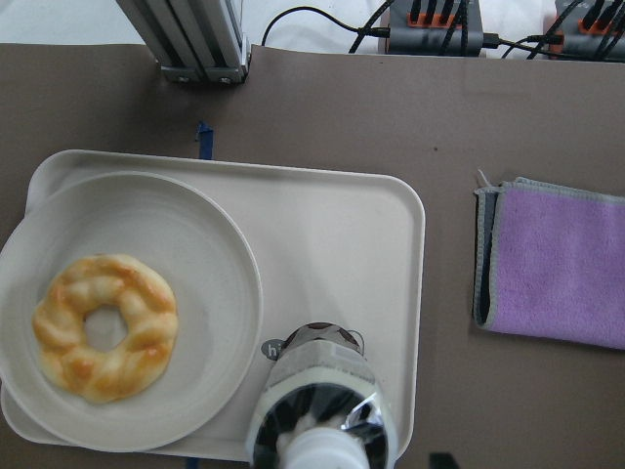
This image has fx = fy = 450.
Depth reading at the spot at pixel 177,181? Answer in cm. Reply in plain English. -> I'd estimate 33.3cm.
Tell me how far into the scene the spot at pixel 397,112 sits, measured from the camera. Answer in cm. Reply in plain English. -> The depth is 37.0cm.
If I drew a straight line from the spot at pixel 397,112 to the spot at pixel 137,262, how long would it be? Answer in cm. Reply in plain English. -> That's roughly 23.5cm.
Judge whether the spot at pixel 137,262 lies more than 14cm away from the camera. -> yep
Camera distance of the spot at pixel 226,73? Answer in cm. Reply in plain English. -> About 35.0cm from the camera.
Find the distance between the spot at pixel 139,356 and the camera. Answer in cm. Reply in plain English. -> That's 31.8cm.
